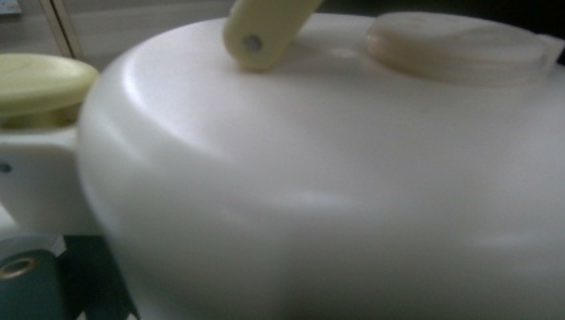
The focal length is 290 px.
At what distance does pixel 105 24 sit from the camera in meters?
1.122

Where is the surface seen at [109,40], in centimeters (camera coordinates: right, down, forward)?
(-69.6, -48.1, 115.5)

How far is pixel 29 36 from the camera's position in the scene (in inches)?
39.12

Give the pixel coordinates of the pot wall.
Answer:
(333, 187)

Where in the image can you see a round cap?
[459, 44]

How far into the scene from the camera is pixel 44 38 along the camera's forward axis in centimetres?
102.1

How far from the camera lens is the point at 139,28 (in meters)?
1.197

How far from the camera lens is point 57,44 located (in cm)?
105.3

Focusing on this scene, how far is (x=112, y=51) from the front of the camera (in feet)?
3.857

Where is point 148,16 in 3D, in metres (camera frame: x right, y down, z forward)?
(-0.558, -0.597, 1.194)

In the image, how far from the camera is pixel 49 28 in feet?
3.341

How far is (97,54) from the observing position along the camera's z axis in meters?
1.149
